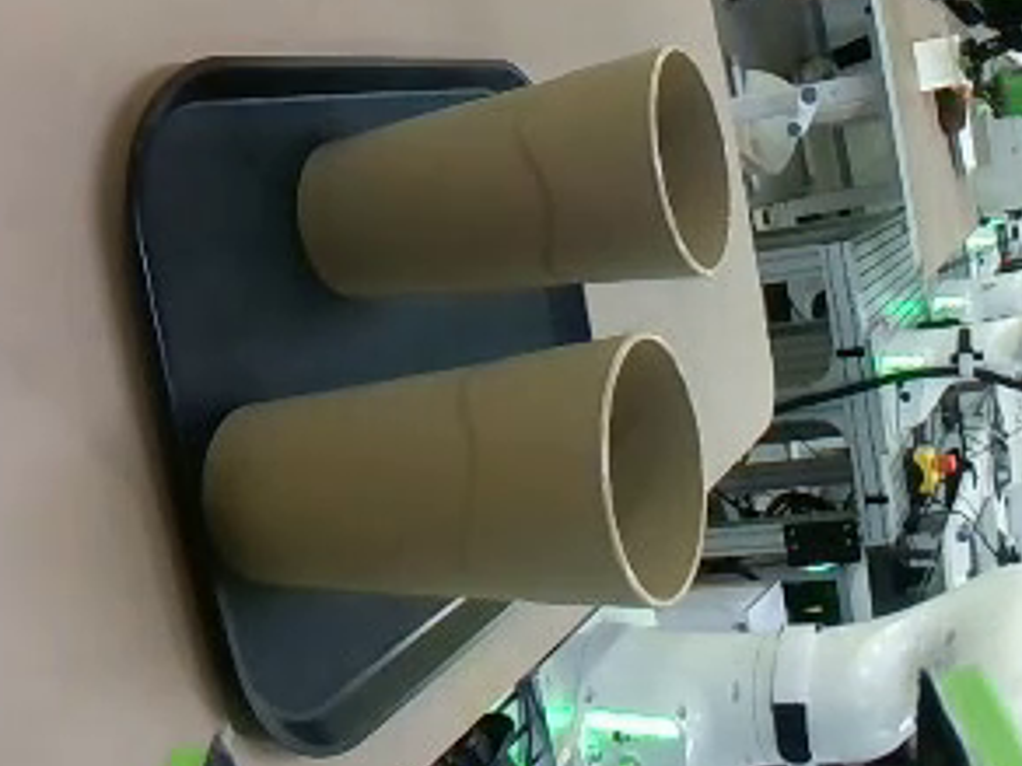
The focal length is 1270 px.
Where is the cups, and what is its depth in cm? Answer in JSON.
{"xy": [519, 169], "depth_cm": 44.5}
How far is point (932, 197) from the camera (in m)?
2.726
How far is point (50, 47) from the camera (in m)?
0.382
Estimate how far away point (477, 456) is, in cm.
37.2
